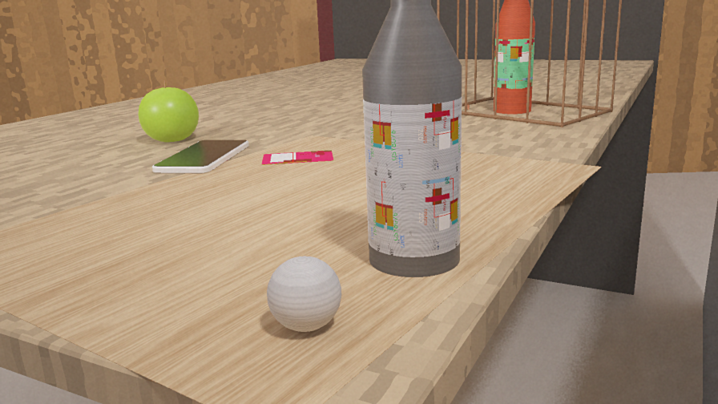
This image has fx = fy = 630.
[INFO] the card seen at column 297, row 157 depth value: 0.768 m
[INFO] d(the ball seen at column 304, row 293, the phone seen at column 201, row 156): 0.462 m
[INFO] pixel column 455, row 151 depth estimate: 0.413 m
